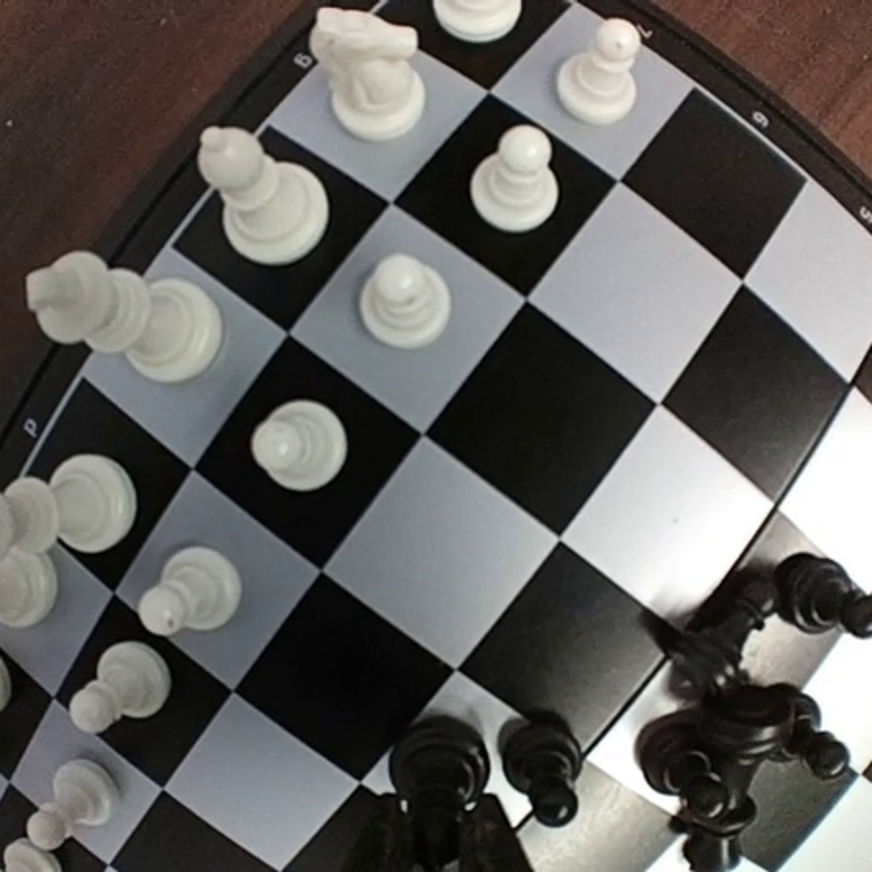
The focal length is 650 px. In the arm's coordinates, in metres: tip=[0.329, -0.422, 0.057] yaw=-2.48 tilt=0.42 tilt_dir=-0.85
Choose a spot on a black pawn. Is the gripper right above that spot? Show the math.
Black pawn: pixel (436, 752)
Going straight down, the gripper lands at: (438, 809)
Error right in the image ≈ 0.000 m
Error up in the image ≈ 0.003 m
Image right, in the arm's axes = (cos(yaw), sin(yaw)) = (cos(-2.48), sin(-2.48)) = (-0.789, -0.614)
Image up, in the arm's axes = (-sin(yaw), cos(yaw)) = (0.614, -0.789)
Move = error right × image right + error up × image up = 0.000 × (-0.789, -0.614) + 0.003 × (0.614, -0.789) = (0.002, -0.002) m
New position = tip + move = (0.329, -0.422) + (0.002, -0.002) = (0.331, -0.424) m
Distance to move = √(0.002² + (-0.002)²) = 0.003 m
Lined up (within 0.02 m)? 0.003 < 0.02, so yes
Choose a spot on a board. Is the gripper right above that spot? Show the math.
Board: pixel (539, 415)
Going straight down, the gripper lands at: (438, 809)
Error right in the image ≈ 0.018 m
Error up in the image ≈ 0.065 m
Image right, in the arm's axes = (cos(yaw), sin(yaw)) = (cos(-2.48), sin(-2.48)) = (-0.789, -0.614)
Image up, in the arm's axes = (-sin(yaw), cos(yaw)) = (0.614, -0.789)
Move = error right × image right + error up × image up = 0.018 × (-0.789, -0.614) + 0.065 × (0.614, -0.789) = (0.026, -0.062) m
New position = tip + move = (0.329, -0.422) + (0.026, -0.062) = (0.355, -0.484) m
Distance to move = √(0.026² + (-0.062)²) = 0.067 m
Lined up (within 0.02 m)? 0.067 ≥ 0.02, so no
